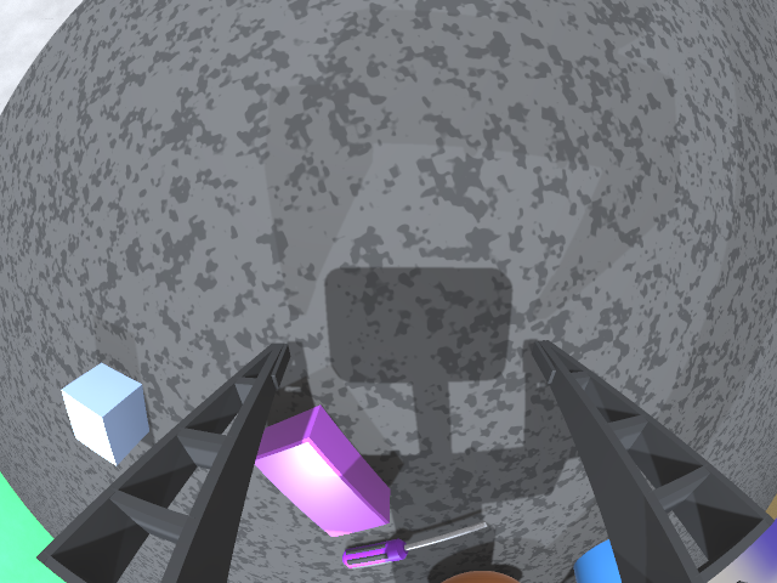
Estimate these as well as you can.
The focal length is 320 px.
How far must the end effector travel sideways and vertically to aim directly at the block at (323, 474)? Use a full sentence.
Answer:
You point straight at the block at (323, 474) after moving 3.6 cm to the left and 4.8 cm down.
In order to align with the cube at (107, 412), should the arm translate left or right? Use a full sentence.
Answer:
The cube at (107, 412) lies to the gripper's left.
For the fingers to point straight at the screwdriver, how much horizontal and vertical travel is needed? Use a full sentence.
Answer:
Pointing the fingers straight at the screwdriver calls for a shift of 0.6 cm to the left and 13.5 cm down.
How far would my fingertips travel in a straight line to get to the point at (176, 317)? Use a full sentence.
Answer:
The distance from the fingertips to the point at (176, 317) is 10.9 cm.
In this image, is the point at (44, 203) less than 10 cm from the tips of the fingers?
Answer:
No
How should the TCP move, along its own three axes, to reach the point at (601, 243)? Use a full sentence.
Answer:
The arm brings its fingertips to the point at (601, 243) by translating the gripper 8.1 cm to the right, 3.7 cm up and 2.0 cm forward.
